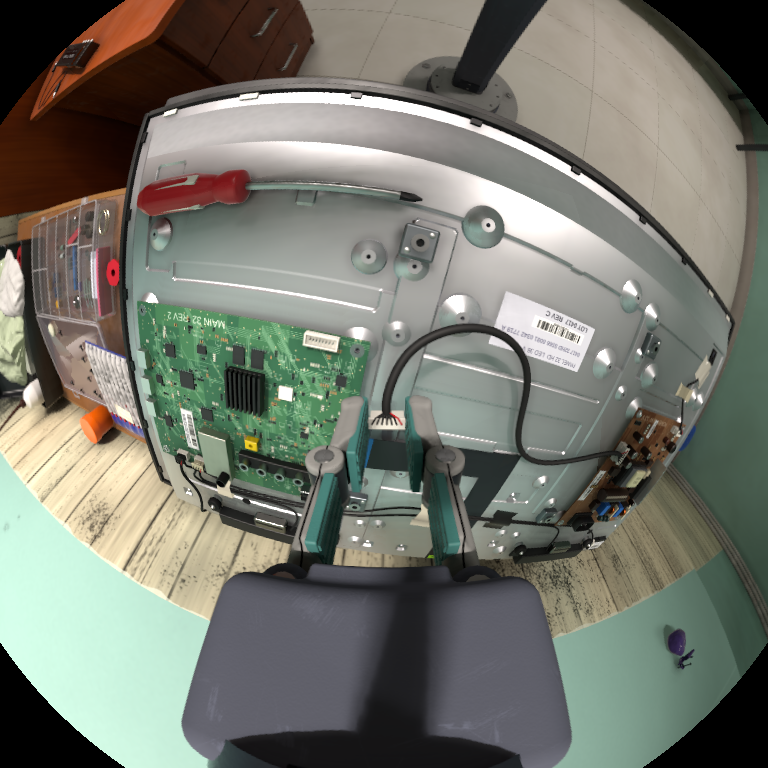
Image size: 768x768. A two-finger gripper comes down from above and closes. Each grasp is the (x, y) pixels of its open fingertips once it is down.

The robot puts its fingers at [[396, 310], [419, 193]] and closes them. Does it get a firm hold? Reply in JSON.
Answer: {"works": false, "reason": "blocked"}

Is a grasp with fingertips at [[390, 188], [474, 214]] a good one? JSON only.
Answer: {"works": false, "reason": "misses"}

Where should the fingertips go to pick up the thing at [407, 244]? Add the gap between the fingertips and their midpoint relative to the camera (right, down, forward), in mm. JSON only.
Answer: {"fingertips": [[379, 242], [450, 264]], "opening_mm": 43, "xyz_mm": [18, -74, 146]}

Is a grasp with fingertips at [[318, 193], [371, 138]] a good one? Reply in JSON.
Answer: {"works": false, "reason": "finger_hits_object"}

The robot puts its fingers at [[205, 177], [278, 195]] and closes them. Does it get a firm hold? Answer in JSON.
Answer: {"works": false, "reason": "too_narrow"}

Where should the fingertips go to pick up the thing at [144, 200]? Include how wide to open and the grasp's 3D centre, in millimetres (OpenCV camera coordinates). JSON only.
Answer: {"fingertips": [[254, 221], [265, 156]], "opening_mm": 42, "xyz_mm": [-73, -115, 124]}

